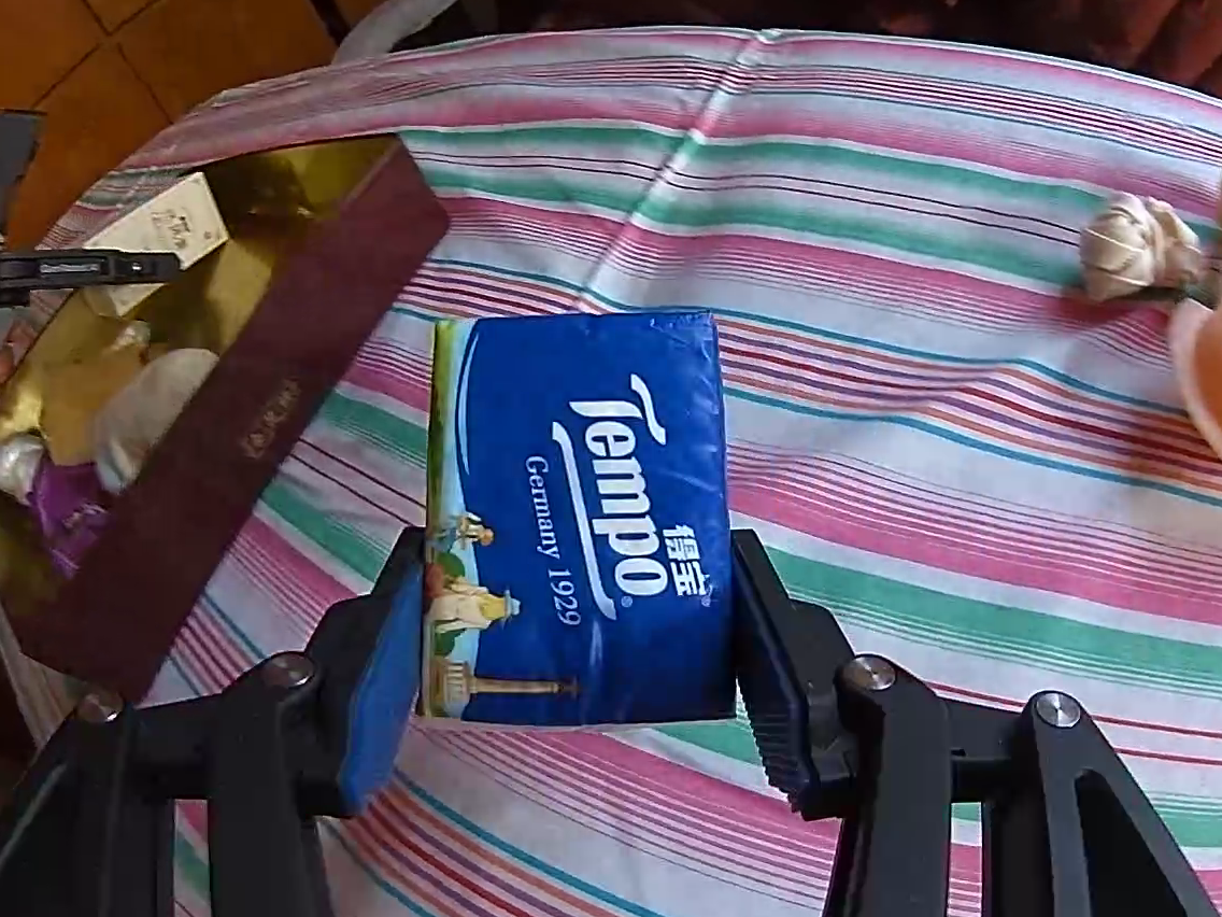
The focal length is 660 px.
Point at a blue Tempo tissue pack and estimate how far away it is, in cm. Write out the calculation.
Position in the image: (578, 518)
Edges: (427, 522), (727, 515)
Apparent size = sqrt((727 - 427)^2 + (522 - 515)^2) = 300 px
True size: about 4.9 cm
Depth = focal length * true size / apparent size = 660 * 4.9 / 300 = 10.8 cm
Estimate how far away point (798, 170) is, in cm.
26.1
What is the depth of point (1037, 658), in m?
0.127
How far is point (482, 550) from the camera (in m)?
0.103
